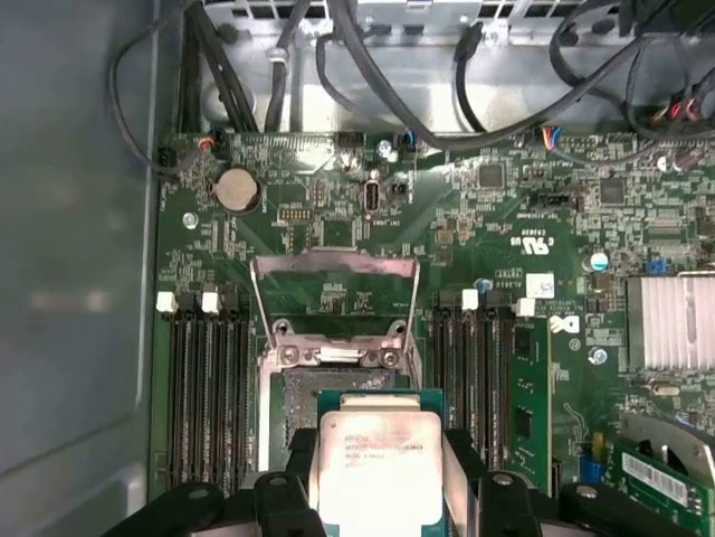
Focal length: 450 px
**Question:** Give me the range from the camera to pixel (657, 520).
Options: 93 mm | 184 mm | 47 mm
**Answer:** 93 mm

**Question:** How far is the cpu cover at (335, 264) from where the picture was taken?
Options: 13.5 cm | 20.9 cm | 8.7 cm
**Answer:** 20.9 cm

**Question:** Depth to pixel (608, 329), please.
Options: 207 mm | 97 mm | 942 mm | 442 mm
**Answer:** 207 mm

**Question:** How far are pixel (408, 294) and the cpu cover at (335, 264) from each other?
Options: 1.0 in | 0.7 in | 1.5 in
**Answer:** 1.5 in

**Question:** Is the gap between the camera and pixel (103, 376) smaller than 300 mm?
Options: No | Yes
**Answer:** Yes

